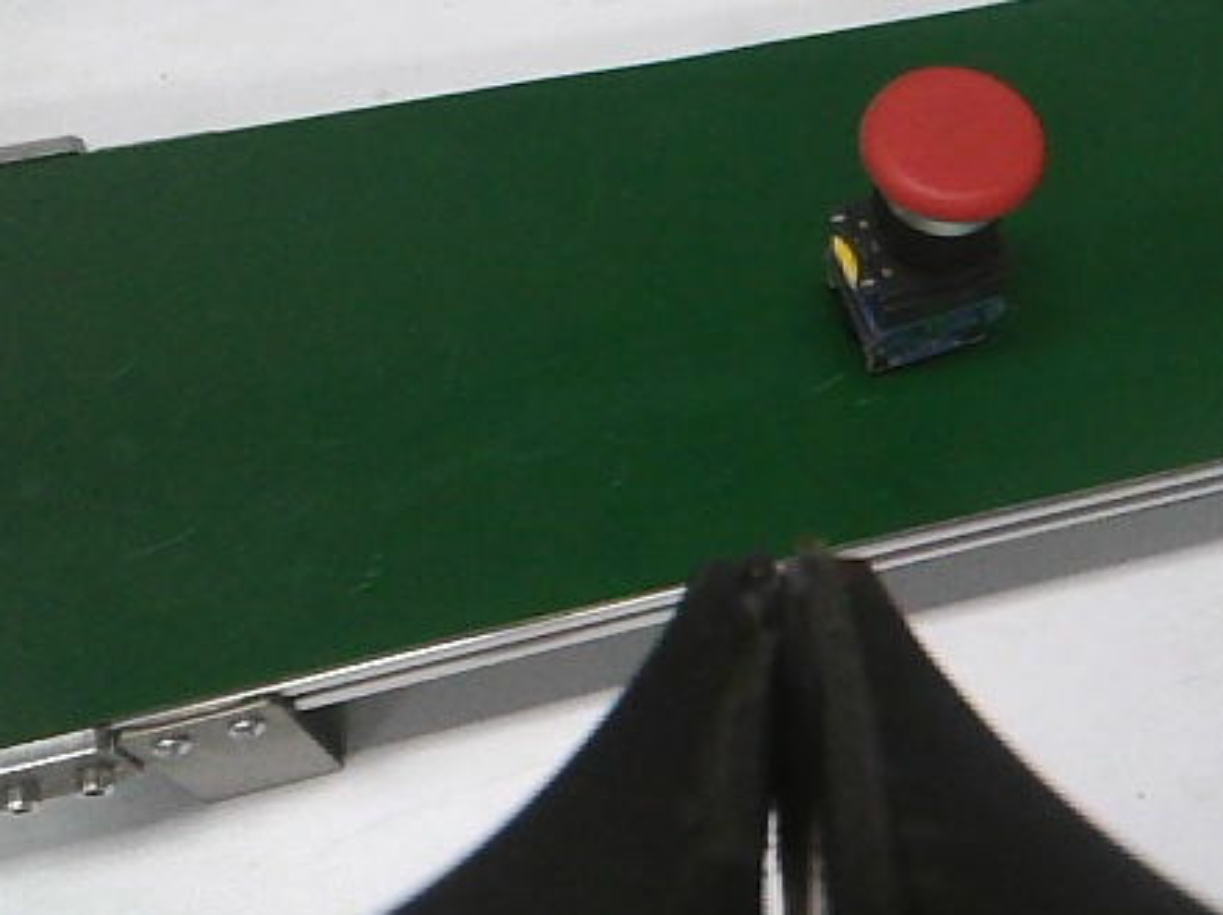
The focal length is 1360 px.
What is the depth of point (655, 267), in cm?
34.3
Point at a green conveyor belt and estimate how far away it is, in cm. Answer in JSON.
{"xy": [262, 406], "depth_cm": 31.8}
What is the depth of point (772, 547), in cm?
31.0
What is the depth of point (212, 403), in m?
0.32
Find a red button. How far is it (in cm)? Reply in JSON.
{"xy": [952, 137], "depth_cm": 27.8}
